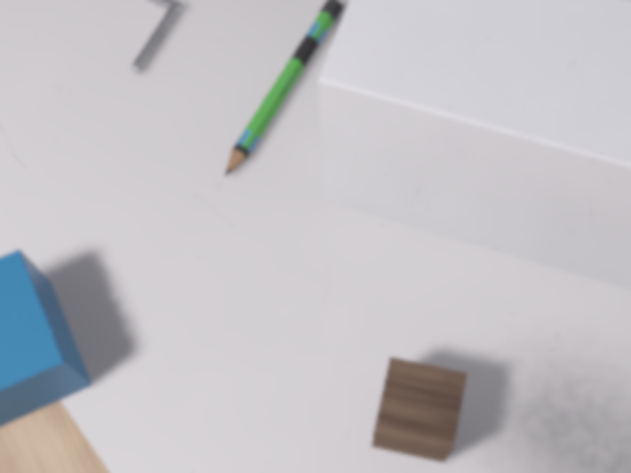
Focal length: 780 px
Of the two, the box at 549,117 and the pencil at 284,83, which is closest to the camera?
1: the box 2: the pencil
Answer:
1
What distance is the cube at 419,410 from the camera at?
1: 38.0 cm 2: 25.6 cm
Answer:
2
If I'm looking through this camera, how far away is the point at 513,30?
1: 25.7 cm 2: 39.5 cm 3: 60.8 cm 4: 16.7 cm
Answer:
1
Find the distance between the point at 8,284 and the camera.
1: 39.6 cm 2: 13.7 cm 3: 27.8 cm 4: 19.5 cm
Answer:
3
